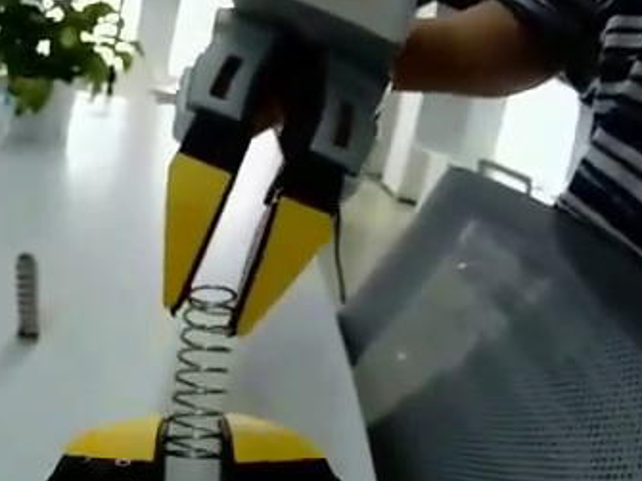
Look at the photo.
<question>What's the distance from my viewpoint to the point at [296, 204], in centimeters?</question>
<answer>It's 13.4 centimeters away.</answer>
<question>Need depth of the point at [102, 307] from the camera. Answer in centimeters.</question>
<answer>Maybe 25.9 centimeters.</answer>
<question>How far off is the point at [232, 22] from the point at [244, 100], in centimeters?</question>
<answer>Straight line: 4.5 centimeters.</answer>
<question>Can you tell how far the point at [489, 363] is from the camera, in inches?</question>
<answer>9.7 inches.</answer>
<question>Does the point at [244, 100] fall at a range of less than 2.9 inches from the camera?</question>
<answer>nope</answer>
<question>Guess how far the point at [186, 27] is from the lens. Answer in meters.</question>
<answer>Maybe 4.081 meters.</answer>
